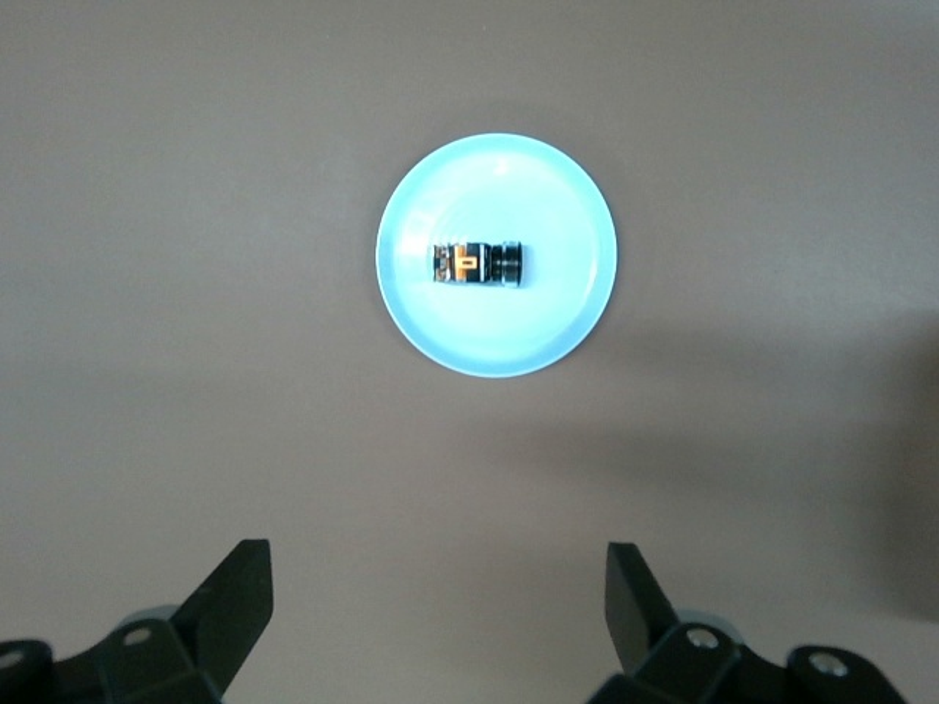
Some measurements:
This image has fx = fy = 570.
Operator: Looking through the wrist camera, do I go up or down to face the switch head-on?
Robot: up
Operator: the move, not forward, that aims the claw at the plate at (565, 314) in inches?
Robot: 3.2 right / 2.8 up
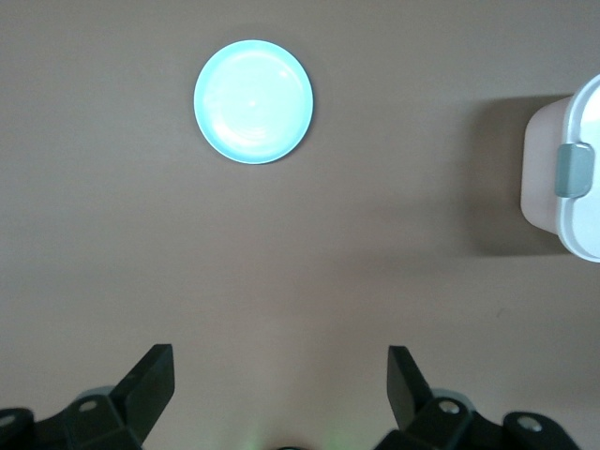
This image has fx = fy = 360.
Operator: Looking through the wrist camera, do I go up or down to face the white lidded box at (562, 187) head-on?
Robot: up
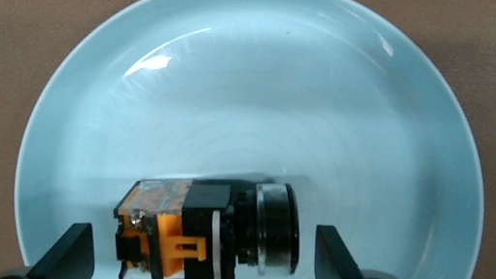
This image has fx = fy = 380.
Operator: Looking through the wrist camera, do I go up or down to face the blue plate at (244, 60) head-on?
Robot: up
